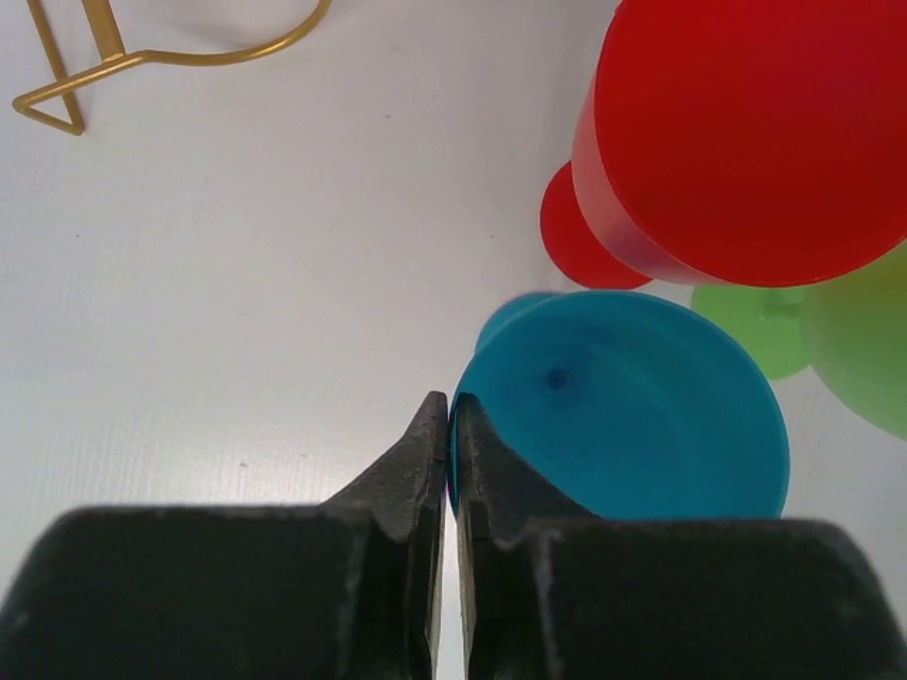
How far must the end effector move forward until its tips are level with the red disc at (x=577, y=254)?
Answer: 0.137m
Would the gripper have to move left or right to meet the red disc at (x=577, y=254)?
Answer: right
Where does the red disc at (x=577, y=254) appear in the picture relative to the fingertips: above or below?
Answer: above
